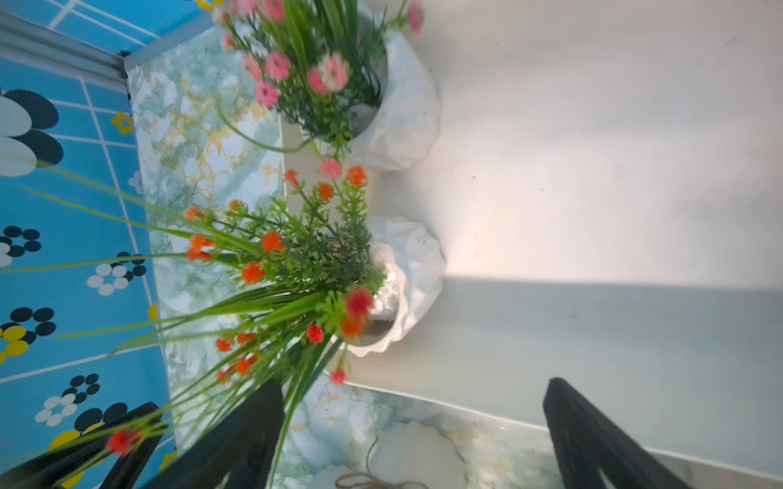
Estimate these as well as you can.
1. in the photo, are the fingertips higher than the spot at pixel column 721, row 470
yes
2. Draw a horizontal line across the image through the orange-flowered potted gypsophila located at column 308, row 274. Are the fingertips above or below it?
below
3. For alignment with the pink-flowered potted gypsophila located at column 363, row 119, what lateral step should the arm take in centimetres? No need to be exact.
left by 3 cm
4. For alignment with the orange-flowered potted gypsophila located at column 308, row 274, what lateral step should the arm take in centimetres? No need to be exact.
left by 5 cm
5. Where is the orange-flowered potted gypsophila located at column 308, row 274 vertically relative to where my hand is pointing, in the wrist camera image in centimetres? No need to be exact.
up by 1 cm
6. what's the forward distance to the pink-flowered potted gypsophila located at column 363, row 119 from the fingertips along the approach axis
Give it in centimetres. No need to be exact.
13 cm
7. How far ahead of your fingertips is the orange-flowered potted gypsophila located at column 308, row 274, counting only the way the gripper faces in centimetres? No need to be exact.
6 cm
